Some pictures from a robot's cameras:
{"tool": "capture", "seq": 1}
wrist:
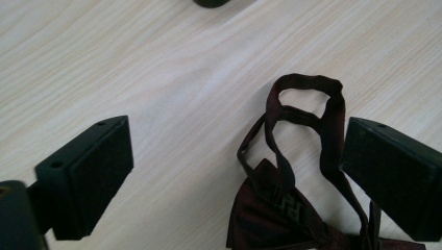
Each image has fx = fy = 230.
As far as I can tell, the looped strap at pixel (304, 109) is 16.3 cm from the camera.
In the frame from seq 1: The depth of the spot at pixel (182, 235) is 14.5 cm.
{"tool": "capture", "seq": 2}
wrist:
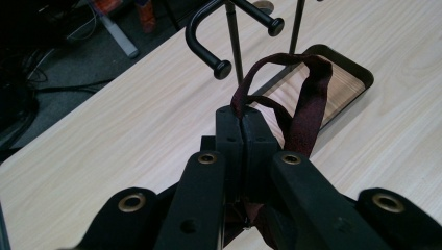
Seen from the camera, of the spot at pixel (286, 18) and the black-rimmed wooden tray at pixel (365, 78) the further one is the spot at pixel (286, 18).
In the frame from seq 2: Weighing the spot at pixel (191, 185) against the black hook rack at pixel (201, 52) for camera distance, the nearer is the spot at pixel (191, 185).
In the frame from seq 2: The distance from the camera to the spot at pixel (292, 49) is 29.9 cm.
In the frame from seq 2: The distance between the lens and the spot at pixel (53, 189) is 34.1 cm.
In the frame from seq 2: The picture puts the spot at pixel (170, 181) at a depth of 31.2 cm.
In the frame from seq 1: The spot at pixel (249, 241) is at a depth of 13.4 cm.
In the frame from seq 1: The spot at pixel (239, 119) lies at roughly 16.2 cm from the camera.
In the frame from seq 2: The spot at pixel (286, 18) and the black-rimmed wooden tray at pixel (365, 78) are 18.0 cm apart.
